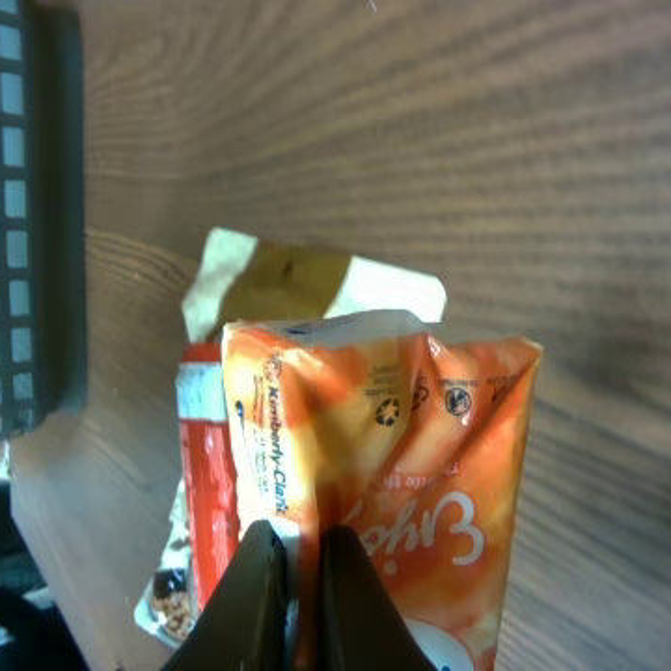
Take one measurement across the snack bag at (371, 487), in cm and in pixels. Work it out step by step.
Real span: about 4.9 cm
Endpoints: (236, 481), (516, 495)
Span in the image = sqrt((516 - 236)^2 + (495 - 481)^2) = 280 px
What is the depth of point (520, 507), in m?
0.183
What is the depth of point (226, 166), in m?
0.300
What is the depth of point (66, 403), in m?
0.521
